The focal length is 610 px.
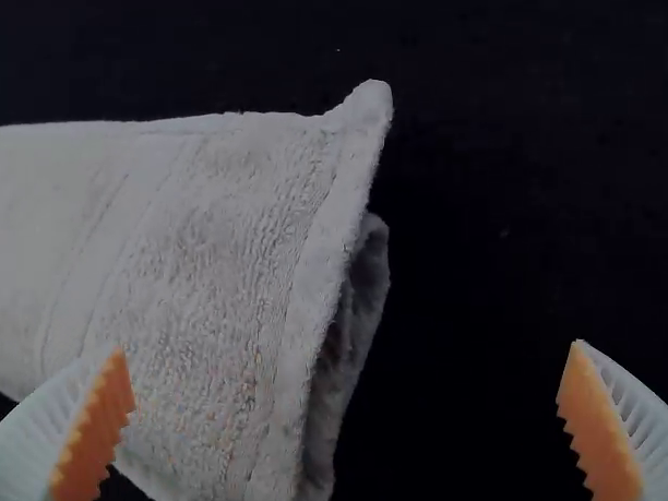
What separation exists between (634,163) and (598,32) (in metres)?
0.049

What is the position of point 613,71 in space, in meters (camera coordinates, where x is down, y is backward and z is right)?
(-0.054, -0.154, 0.083)

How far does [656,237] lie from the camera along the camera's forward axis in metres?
0.132

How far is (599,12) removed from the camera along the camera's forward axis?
0.163m

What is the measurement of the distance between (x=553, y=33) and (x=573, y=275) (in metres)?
0.081

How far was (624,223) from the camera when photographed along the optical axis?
0.450 feet

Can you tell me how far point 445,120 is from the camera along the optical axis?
0.168 meters

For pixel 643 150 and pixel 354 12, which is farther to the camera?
pixel 354 12

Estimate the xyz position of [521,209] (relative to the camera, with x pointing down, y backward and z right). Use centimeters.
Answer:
(-1.1, -15.0, 4.8)

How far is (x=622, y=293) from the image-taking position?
0.431ft

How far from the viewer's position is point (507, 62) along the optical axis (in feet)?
0.551

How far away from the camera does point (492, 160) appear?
15.7 centimetres

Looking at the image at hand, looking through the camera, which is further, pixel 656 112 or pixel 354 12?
pixel 354 12

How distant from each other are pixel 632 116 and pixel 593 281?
0.169 ft

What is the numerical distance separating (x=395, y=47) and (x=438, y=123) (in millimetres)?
37

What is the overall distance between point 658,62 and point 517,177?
0.209ft

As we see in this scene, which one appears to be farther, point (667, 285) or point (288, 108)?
point (288, 108)

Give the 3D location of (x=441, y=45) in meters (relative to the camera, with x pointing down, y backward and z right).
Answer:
(-0.066, -0.180, 0.034)

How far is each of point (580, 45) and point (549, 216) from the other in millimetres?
61

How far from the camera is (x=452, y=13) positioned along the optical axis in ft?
0.602

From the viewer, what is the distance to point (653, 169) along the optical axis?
139 mm
